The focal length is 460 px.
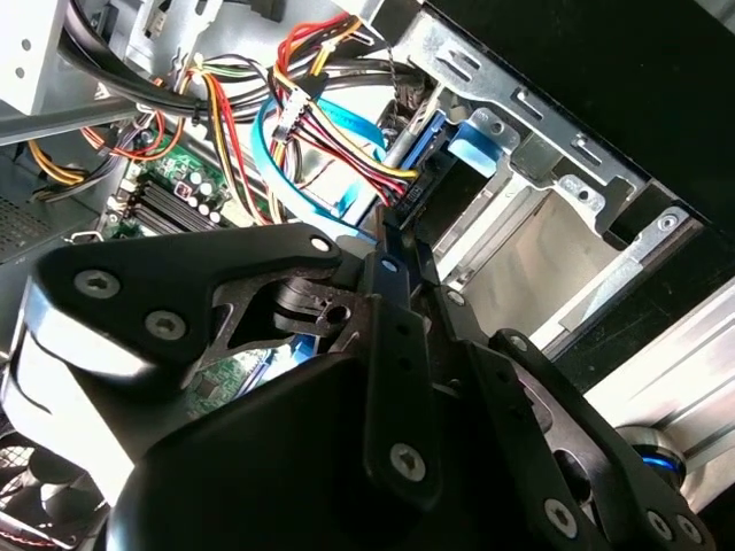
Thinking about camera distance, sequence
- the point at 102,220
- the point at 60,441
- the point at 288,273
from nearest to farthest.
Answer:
the point at 60,441
the point at 288,273
the point at 102,220

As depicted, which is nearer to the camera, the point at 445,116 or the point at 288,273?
the point at 288,273

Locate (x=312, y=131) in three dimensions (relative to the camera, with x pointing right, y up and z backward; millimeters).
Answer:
(-18, 47, -151)

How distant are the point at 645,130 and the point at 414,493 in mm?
113

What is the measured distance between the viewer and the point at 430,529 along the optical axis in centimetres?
6.5

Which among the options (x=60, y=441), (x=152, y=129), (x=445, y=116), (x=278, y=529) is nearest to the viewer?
(x=278, y=529)

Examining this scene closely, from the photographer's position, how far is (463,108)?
0.14 m

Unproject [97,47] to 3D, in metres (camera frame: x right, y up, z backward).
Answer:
(-0.119, 0.100, -0.199)

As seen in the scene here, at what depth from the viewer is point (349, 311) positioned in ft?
0.38

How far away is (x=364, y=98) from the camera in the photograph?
11.12 inches

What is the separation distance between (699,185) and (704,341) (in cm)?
27.2

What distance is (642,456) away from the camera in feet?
1.16

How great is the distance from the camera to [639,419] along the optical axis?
369mm

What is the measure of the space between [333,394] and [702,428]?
1.345ft

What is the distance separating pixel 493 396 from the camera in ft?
0.29

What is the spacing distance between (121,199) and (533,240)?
0.28m

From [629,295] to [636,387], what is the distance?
0.27m

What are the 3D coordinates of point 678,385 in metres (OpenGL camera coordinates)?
(0.244, -0.087, -0.351)

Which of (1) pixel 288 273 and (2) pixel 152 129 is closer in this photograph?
(1) pixel 288 273

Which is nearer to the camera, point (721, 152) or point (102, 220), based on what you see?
point (721, 152)

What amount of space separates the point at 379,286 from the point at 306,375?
3.6 cm

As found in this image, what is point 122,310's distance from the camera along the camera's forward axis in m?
0.07

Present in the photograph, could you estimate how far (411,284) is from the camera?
0.13 m
